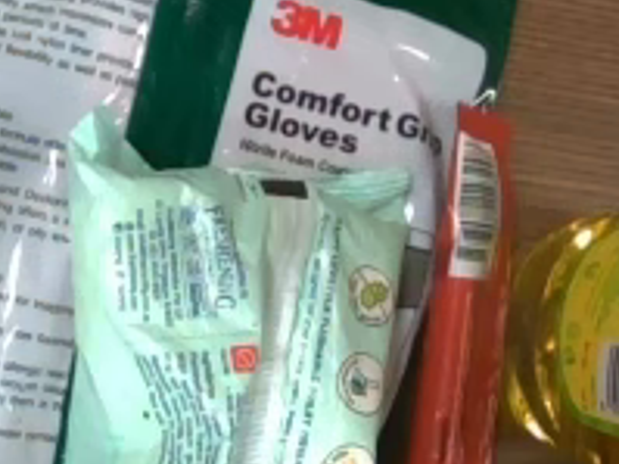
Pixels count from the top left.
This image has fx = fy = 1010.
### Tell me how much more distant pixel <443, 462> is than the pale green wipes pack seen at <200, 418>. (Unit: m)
0.043

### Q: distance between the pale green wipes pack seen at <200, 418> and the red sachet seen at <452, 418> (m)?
0.069

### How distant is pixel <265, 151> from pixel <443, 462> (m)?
0.081

